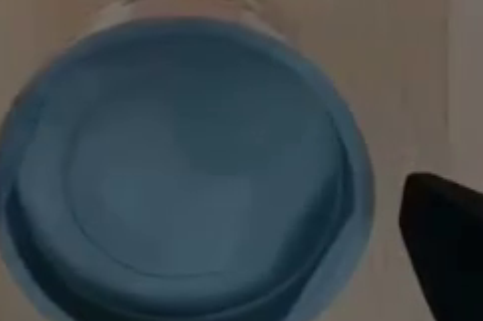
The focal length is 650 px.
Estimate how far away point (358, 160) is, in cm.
10.9
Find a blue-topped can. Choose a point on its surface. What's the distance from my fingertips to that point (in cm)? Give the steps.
Where the fingertips would meet: at (206, 206), depth ~ 11.0 cm
Blue-topped can: at (178, 186), depth ~ 11.6 cm
Forward = object depth - fingertip depth = 11.6 - 11.0 = 0.6 cm
Right of the fingertips ~ -0.4 cm
Down from the fingertips ~ -0.2 cm
Distance = sqrt(forward**2 + right**2 + down**2) = sqrt(0.6**2 + (-0.4)**2 + (-0.2)**2) = 0.7 cm
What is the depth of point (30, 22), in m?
0.16
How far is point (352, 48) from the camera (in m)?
0.16
